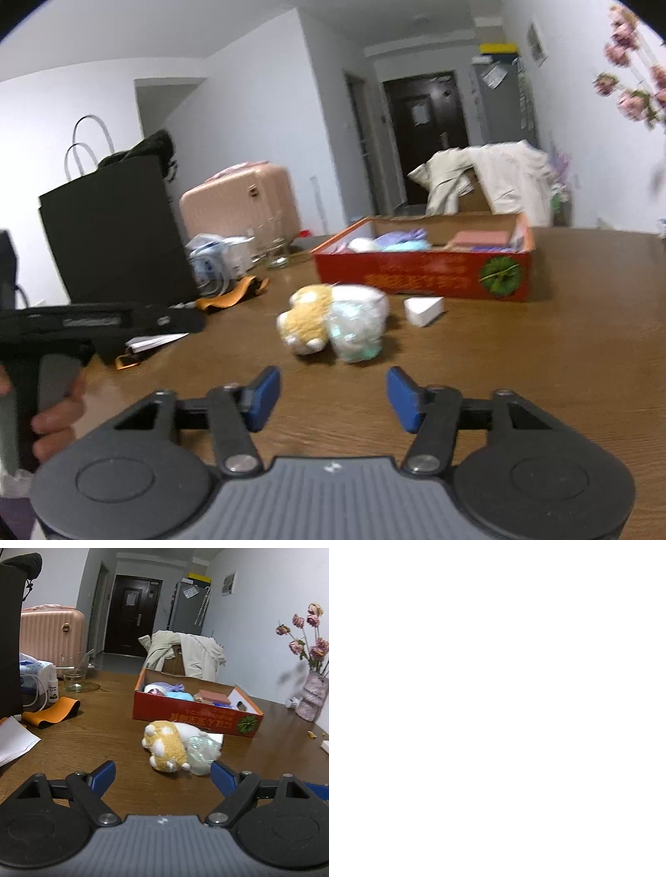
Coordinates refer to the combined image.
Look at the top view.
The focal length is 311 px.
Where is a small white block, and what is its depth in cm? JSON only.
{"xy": [423, 310], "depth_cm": 36.1}
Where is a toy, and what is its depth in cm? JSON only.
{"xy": [308, 317], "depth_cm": 34.7}
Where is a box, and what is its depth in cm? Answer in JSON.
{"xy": [421, 276], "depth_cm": 41.2}
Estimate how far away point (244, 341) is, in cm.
42.4
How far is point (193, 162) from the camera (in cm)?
339.6
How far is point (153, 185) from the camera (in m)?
0.482
